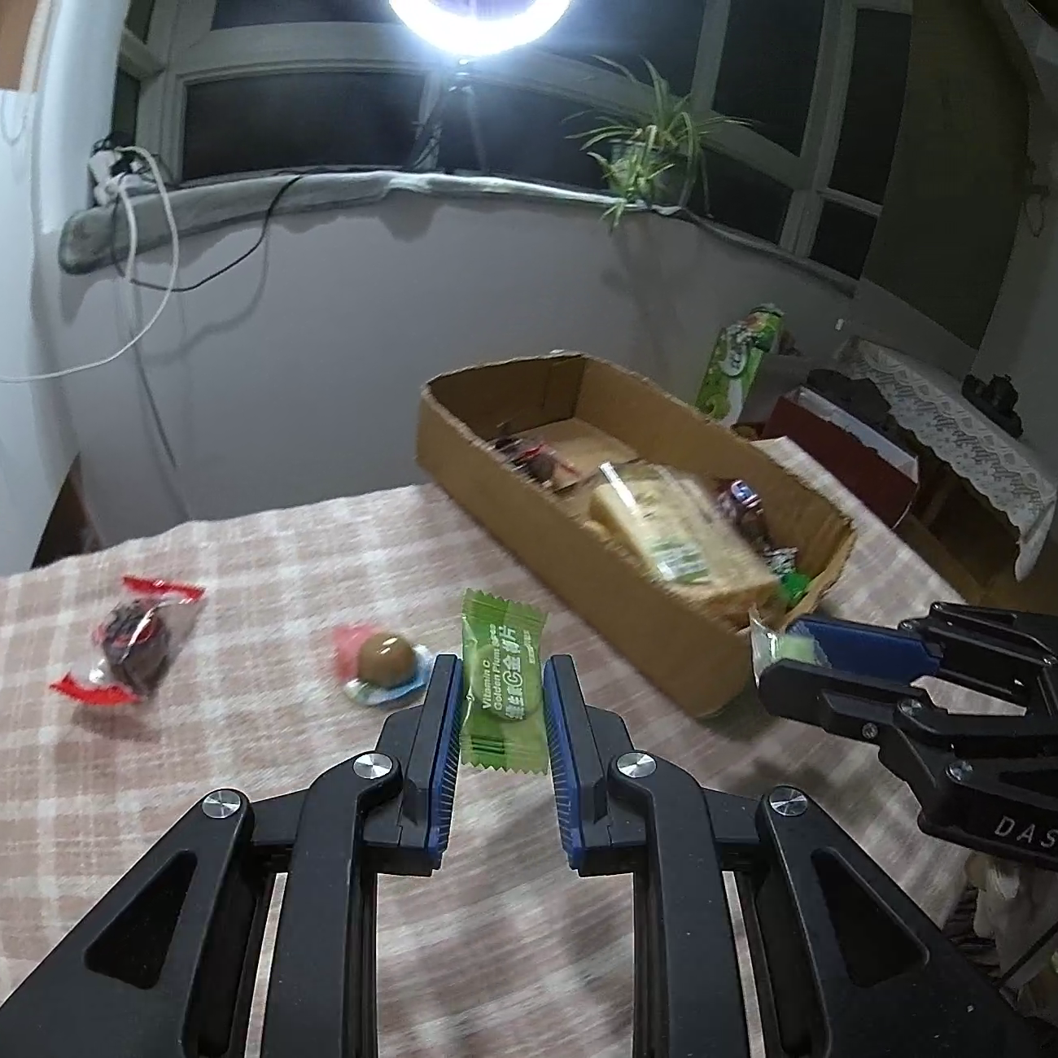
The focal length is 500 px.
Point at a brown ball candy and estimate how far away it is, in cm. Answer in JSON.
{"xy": [389, 662], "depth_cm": 20.7}
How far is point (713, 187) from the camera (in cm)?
134.9
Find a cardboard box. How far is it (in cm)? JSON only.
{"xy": [583, 402], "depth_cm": 40.4}
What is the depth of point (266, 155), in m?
0.873
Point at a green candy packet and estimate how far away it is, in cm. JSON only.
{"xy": [502, 732], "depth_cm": 10.2}
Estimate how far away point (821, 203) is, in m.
1.427
